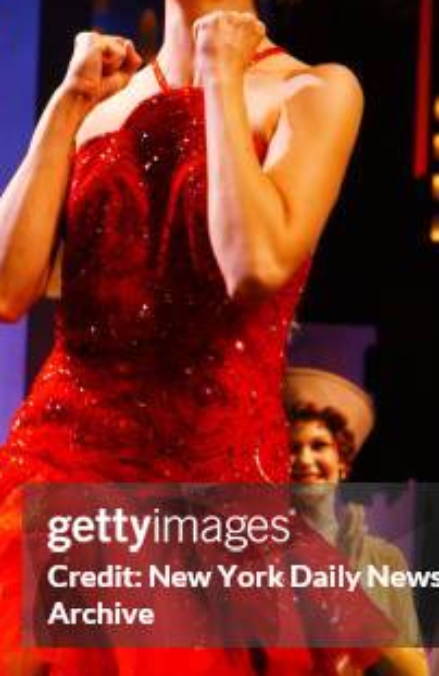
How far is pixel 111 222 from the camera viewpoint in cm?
372

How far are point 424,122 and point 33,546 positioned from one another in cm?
460

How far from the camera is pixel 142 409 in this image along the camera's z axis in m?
3.63

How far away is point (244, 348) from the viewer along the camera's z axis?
12.1ft

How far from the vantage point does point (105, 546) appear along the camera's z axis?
3.56 m

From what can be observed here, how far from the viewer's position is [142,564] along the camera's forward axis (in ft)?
11.7

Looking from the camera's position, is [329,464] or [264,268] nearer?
[264,268]

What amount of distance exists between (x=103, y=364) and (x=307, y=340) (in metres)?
4.27

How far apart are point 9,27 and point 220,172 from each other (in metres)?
4.57

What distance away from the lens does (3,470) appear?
3.70 m

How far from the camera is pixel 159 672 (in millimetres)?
3483

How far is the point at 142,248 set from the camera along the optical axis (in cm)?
370

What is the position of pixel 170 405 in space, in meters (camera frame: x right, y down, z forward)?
(-0.04, 0.06, 3.63)

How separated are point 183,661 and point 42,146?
55 centimetres

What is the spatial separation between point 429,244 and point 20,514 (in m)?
4.47

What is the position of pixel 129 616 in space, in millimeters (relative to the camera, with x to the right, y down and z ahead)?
(-78, 240, 3492)

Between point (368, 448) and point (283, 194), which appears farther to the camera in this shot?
point (368, 448)

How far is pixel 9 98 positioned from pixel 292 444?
1516 mm

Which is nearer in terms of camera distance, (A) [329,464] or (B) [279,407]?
(B) [279,407]

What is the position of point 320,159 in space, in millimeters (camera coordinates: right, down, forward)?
(91, -160, 3632)

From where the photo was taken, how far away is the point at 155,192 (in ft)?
12.3
